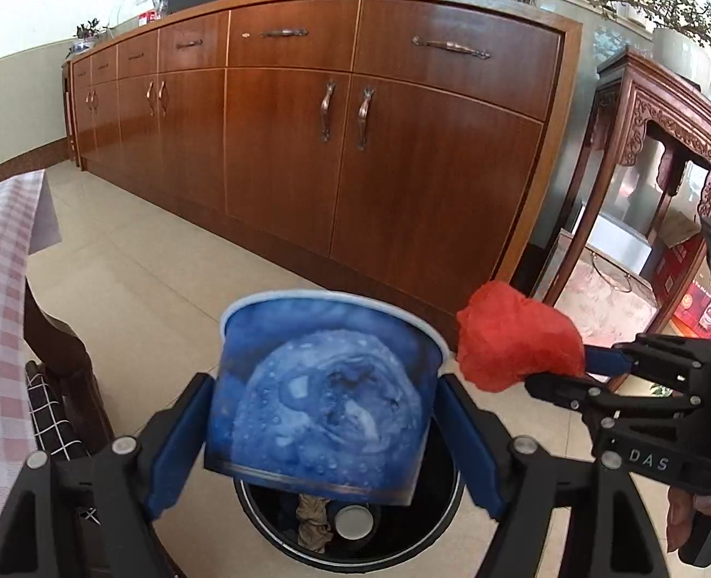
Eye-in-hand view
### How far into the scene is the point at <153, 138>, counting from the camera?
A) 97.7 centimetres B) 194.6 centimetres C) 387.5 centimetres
A) 97.7 centimetres

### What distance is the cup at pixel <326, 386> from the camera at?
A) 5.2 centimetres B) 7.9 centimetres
B) 7.9 centimetres

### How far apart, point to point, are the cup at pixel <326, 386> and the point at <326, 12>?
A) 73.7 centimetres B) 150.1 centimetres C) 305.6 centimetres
A) 73.7 centimetres

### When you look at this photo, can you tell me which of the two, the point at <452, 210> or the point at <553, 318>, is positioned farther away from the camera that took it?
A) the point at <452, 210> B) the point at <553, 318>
A) the point at <452, 210>

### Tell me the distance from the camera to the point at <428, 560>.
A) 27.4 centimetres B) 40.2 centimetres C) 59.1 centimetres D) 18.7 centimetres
B) 40.2 centimetres

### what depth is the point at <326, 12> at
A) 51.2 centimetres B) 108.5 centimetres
A) 51.2 centimetres

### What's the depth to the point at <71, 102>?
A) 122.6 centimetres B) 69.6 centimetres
A) 122.6 centimetres

